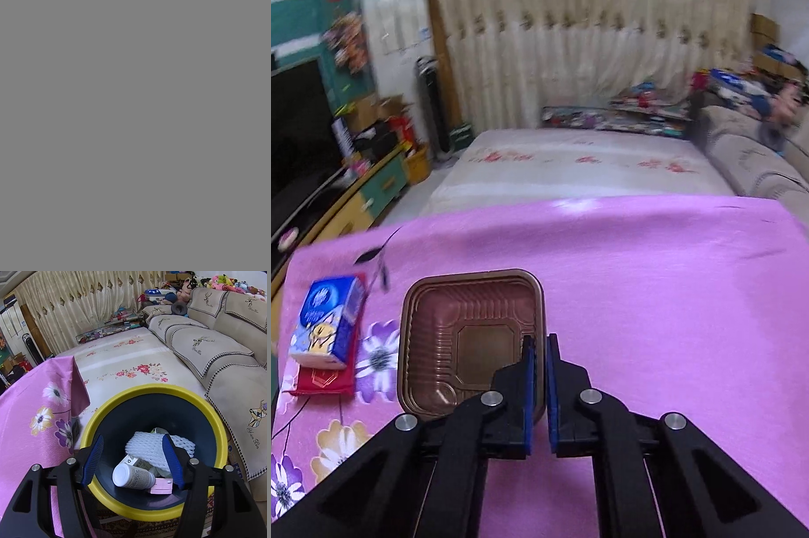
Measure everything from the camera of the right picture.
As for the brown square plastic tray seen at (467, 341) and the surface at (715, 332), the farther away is the surface at (715, 332).
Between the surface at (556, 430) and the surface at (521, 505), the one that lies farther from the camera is the surface at (521, 505).
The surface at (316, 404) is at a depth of 0.13 meters.
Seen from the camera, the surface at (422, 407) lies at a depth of 0.11 meters.
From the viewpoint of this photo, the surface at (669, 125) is 1.83 meters away.
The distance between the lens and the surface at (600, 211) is 0.23 meters.
